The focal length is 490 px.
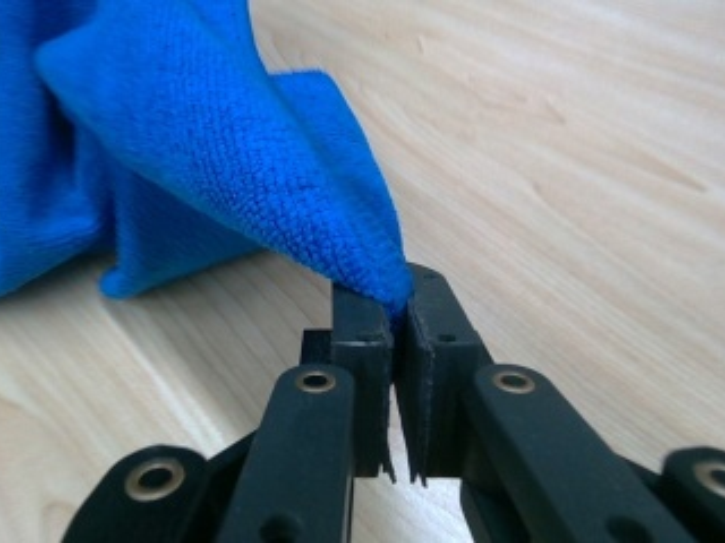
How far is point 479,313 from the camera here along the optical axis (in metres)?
0.193

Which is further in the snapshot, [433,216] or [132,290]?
[433,216]

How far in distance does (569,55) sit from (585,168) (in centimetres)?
10.0

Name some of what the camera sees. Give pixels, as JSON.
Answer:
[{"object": "blue cloth", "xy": [236, 145]}]

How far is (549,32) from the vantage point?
12.33 inches

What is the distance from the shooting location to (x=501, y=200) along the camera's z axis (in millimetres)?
229

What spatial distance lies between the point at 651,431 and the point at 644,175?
126mm

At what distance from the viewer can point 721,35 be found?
1.002 feet

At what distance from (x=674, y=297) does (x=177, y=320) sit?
0.195m

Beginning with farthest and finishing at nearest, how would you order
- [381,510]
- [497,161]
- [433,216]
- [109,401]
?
[497,161], [433,216], [109,401], [381,510]

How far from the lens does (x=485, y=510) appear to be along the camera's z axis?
0.218ft

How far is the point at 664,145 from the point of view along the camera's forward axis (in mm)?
248

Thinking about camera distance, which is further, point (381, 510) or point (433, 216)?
point (433, 216)

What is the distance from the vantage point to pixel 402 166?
24.3 centimetres

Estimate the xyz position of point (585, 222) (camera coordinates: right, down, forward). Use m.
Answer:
(0.098, -0.021, 0.220)

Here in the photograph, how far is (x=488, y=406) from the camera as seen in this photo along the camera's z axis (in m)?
0.065

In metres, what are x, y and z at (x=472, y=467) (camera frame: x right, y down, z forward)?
(0.016, 0.029, 0.073)

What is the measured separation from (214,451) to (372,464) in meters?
0.103
